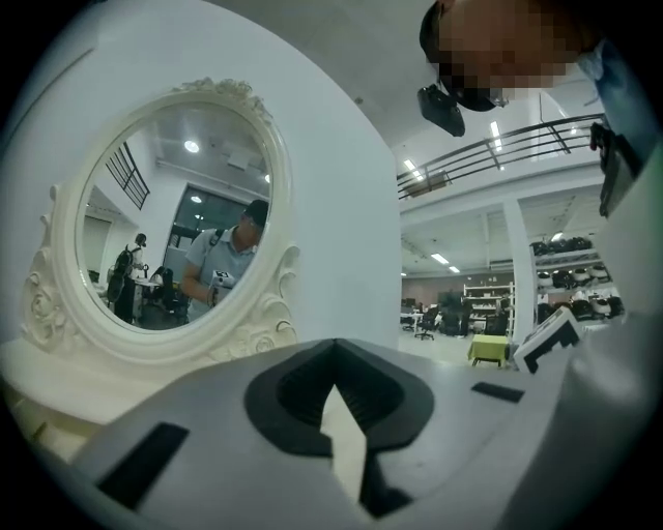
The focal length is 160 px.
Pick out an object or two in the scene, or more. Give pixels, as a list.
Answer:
- mirror (171, 217)

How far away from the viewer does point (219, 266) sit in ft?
0.918

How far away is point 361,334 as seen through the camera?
1.646 ft

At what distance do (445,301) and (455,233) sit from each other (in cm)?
297.0

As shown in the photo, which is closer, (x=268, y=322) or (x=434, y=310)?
(x=268, y=322)

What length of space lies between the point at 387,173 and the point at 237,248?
0.864 m

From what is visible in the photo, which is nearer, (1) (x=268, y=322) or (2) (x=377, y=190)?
(1) (x=268, y=322)

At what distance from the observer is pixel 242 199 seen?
1.043 ft

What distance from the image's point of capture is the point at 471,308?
4.071 meters

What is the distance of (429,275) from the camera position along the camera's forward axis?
515.6 centimetres

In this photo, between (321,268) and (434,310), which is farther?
(434,310)

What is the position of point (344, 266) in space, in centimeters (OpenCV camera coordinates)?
(3.7, 0.8, 47.6)

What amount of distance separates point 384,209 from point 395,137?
159.47 inches

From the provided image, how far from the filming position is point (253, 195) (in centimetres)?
32.9

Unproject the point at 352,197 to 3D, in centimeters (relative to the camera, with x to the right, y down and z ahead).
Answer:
(7.3, -24.1, 53.5)

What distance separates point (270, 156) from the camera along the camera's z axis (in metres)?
0.340

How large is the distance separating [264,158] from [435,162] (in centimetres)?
351.7

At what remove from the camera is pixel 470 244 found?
3307mm
